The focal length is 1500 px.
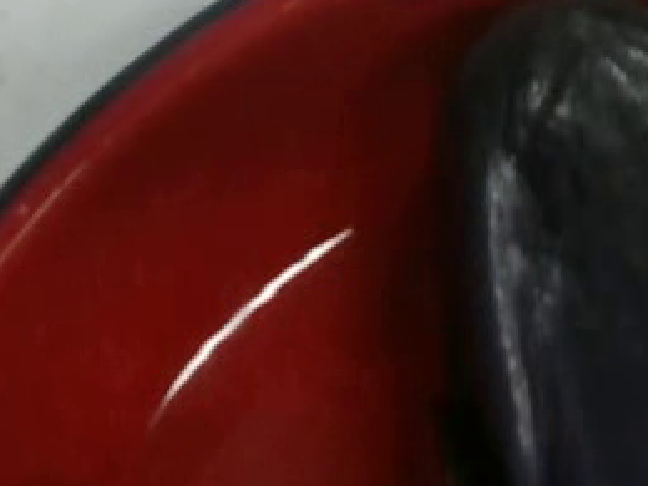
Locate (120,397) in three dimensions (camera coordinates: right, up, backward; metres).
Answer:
(-0.029, -0.022, -0.214)

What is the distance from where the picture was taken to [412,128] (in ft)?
0.710

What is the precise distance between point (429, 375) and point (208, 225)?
0.125 ft

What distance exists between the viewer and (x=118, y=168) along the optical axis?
202mm

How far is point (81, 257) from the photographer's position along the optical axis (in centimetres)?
20.6

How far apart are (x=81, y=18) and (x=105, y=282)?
0.050 m

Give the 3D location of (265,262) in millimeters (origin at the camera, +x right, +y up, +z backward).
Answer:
(-9, -3, -219)

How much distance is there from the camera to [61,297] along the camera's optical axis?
207 millimetres

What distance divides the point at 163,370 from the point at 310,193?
0.109ft

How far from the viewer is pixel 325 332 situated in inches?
8.50

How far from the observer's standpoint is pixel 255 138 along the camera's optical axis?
0.212m

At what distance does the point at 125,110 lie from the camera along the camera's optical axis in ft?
0.651

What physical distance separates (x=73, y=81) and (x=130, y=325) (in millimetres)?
43

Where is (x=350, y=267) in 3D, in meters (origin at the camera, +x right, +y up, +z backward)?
(0.004, -0.004, -0.219)

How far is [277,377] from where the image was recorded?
0.215m

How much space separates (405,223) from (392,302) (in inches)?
0.48

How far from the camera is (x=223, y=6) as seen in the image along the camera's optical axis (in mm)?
200
